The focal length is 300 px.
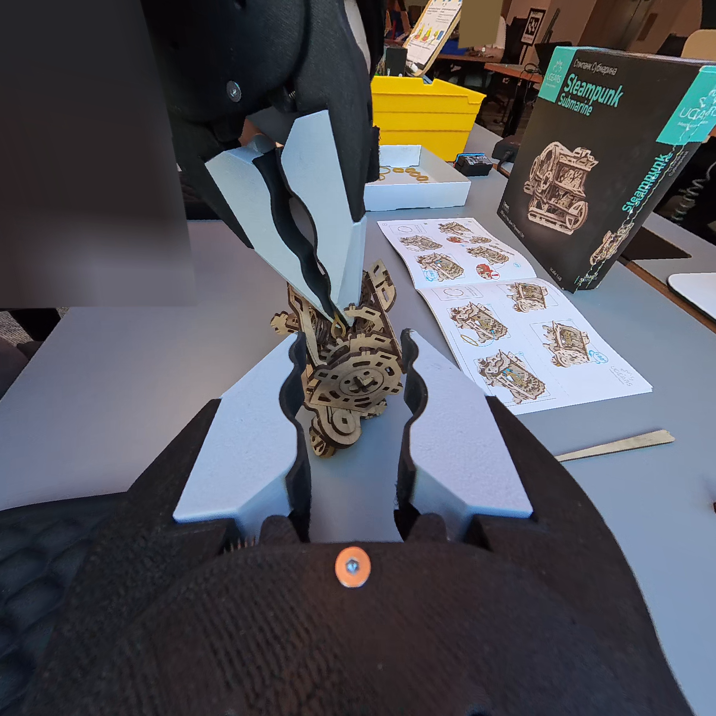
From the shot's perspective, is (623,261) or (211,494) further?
(623,261)

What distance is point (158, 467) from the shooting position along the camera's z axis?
71 millimetres

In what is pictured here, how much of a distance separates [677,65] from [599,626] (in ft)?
1.115

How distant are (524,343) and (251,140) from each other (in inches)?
9.48

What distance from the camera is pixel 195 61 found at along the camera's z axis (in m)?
0.107

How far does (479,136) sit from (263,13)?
872mm

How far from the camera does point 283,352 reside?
11.4cm

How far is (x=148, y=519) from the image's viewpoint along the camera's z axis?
2.39 inches

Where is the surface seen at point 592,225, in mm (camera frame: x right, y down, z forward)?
(215, -122, 276)

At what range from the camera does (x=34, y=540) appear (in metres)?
0.131

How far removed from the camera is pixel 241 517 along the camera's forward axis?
62 millimetres

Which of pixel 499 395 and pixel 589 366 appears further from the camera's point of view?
pixel 589 366

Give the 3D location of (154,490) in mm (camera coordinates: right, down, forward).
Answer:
(-45, 29, 66)

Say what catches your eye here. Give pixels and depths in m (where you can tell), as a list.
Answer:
- white tray (418, 194): 0.420 m
- band (338, 324)
- instruction sheet (515, 310): 0.281 m
- yellow bin (422, 112): 0.514 m
- wooden stick (616, 445): 0.195 m
- wooden model (356, 379): 0.159 m

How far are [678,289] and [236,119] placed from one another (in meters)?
0.444

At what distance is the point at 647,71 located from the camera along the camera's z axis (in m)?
0.224

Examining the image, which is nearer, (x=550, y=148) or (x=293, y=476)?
(x=293, y=476)

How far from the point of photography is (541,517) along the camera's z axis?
61 millimetres
